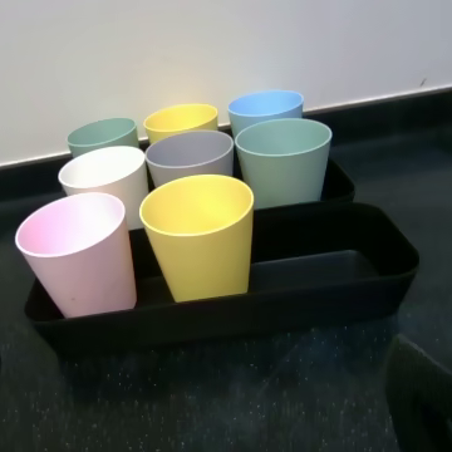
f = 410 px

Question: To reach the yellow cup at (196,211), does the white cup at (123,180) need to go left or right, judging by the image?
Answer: right

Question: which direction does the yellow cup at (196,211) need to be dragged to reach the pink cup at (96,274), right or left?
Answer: left

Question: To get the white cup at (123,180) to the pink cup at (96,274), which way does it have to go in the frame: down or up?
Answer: down

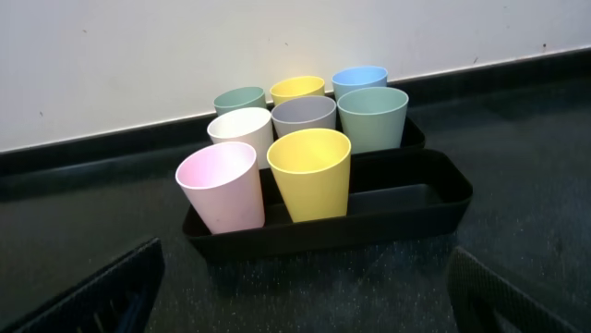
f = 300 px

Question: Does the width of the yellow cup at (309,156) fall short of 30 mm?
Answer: nope

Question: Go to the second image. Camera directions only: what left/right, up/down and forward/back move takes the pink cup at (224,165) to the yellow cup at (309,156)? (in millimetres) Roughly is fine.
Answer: 84 right, 9 up and 0 back

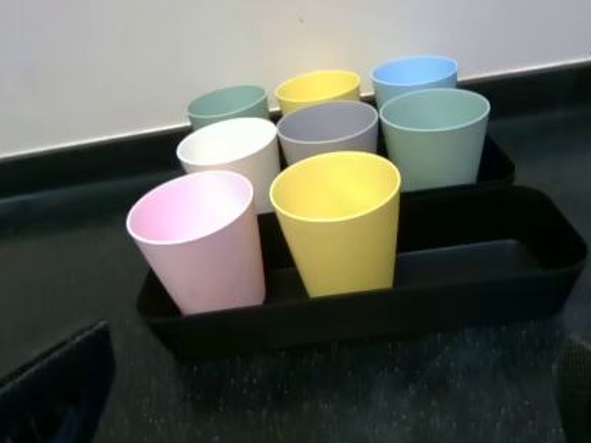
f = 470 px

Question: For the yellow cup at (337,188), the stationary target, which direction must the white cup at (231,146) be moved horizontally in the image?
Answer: right

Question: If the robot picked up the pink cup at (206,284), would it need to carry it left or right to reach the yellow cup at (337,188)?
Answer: right

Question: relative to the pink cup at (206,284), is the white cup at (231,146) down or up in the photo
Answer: up

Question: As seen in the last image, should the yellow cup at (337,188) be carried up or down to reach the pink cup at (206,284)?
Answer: down

